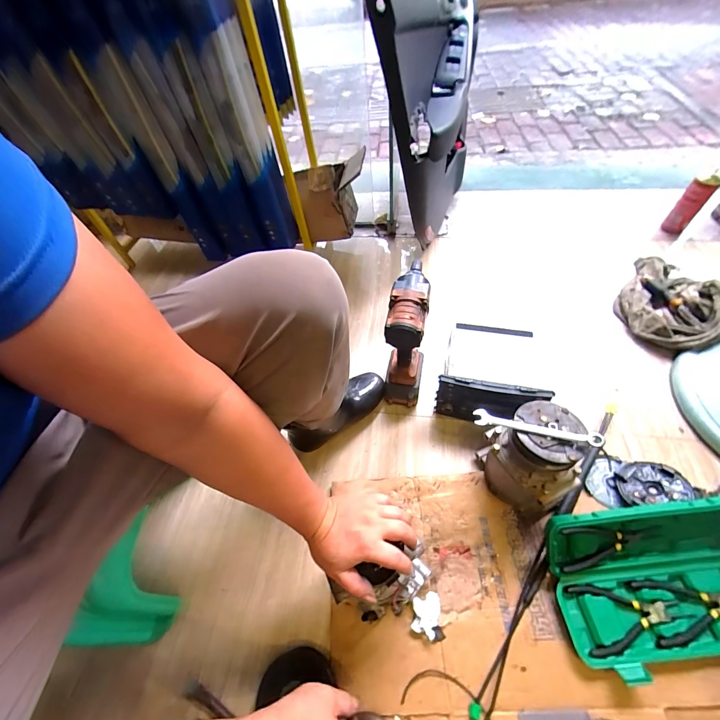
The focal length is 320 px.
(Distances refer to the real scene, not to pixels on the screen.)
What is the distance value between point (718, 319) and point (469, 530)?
2.680 ft

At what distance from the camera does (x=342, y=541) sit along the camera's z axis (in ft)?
1.30

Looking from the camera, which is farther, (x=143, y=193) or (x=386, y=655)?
(x=143, y=193)

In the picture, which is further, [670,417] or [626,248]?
[626,248]

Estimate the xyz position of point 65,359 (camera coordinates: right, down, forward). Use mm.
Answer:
(-168, 0, 184)

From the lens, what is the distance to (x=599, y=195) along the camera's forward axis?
1.32m

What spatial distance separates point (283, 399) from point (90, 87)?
0.72 m

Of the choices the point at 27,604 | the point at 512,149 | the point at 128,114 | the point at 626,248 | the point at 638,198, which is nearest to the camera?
the point at 27,604

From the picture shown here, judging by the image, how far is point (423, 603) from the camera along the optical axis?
0.53 meters

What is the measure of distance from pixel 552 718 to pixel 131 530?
25.76 inches

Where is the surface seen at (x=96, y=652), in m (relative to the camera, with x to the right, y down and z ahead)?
(-0.438, 0.486, 0.537)

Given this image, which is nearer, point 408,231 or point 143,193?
point 143,193

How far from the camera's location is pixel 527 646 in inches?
19.66

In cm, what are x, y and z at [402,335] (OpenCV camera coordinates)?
(7.4, -4.2, 55.9)

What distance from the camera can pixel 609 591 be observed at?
513 millimetres

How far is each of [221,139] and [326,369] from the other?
62.6 cm

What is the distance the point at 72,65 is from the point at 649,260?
1468 millimetres

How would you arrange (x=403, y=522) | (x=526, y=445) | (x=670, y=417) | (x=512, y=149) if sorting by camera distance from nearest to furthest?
(x=403, y=522) < (x=526, y=445) < (x=670, y=417) < (x=512, y=149)

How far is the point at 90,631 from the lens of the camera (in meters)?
0.45

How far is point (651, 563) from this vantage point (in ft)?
1.71

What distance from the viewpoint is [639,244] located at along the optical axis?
110.1cm

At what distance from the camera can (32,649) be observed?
0.28m

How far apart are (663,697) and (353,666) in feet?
1.45
